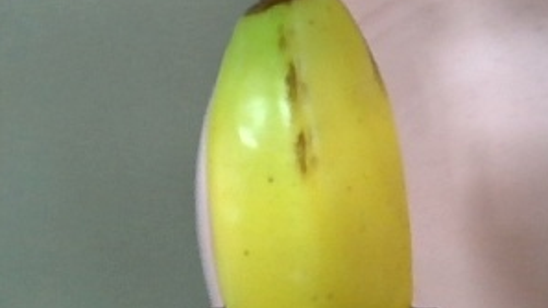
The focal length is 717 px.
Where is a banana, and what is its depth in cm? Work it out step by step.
Pixel: (316, 231)
Endpoints: (214, 258), (411, 245)
Apparent size = sqrt((411 - 214)**2 + (258 - 245)**2) = 197 px
Real size ~ 3.7 cm
Distance from the camera = focal length * real size / apparent size = 717 * 3.7 / 197 = 13.5 cm
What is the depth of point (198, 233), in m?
0.259
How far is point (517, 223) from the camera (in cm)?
17.9
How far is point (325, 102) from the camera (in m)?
0.120
